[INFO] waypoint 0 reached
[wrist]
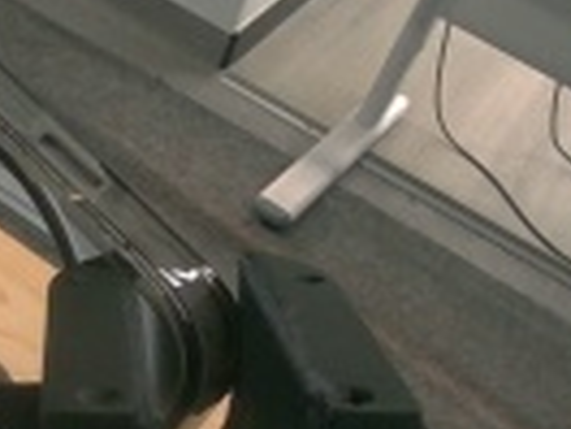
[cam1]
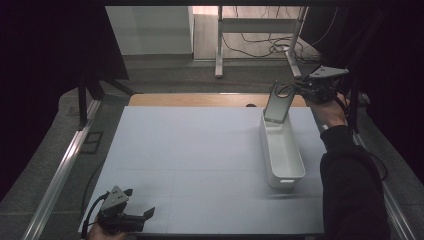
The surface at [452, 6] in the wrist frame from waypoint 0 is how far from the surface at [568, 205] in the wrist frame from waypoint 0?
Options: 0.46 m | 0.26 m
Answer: 0.46 m
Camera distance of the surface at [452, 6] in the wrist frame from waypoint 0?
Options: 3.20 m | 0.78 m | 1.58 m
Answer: 1.58 m
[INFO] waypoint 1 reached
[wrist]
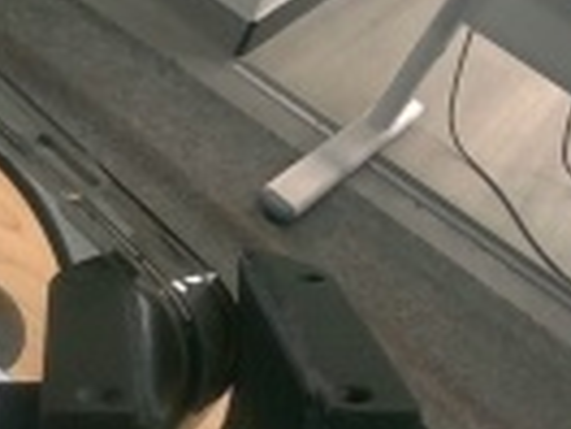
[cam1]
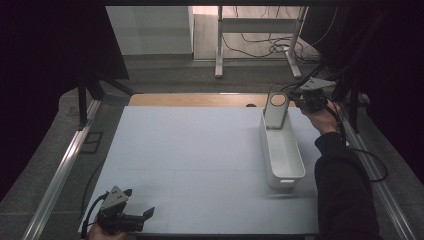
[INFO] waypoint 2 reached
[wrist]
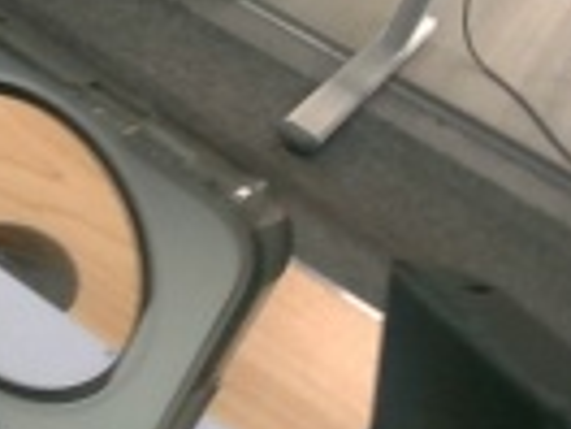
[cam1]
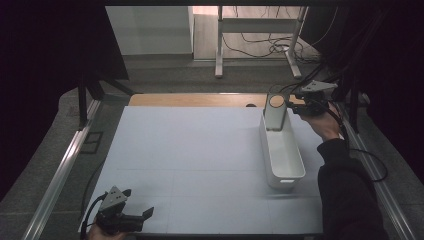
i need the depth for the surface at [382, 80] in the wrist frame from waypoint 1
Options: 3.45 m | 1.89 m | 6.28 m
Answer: 1.89 m
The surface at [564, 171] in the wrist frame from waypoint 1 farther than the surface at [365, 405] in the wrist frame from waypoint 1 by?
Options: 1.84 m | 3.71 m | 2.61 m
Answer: 1.84 m
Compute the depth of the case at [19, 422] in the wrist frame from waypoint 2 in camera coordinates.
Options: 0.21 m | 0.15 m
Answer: 0.15 m
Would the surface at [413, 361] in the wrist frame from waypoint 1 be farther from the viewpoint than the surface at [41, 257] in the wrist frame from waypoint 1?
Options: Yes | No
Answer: Yes
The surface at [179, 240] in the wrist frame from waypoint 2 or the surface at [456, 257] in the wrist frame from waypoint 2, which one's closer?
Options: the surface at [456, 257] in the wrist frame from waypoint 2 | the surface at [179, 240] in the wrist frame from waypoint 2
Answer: the surface at [179, 240] in the wrist frame from waypoint 2
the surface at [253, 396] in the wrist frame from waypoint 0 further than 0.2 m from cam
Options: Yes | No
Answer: No
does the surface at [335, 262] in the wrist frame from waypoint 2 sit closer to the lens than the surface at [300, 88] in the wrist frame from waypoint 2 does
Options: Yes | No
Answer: Yes
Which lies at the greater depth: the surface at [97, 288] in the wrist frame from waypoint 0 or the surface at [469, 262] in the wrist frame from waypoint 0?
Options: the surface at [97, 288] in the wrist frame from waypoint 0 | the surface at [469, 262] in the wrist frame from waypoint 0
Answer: the surface at [469, 262] in the wrist frame from waypoint 0
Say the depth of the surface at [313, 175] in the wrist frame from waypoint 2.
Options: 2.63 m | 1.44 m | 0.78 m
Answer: 1.44 m
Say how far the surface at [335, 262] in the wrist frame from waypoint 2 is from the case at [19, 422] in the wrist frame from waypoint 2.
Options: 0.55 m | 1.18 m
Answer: 1.18 m
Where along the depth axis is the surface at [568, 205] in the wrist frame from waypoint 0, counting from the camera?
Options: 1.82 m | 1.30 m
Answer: 1.82 m
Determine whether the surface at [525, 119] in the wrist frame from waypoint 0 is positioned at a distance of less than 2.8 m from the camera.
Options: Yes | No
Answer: Yes
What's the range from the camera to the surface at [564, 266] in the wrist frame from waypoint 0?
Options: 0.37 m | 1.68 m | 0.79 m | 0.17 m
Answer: 1.68 m
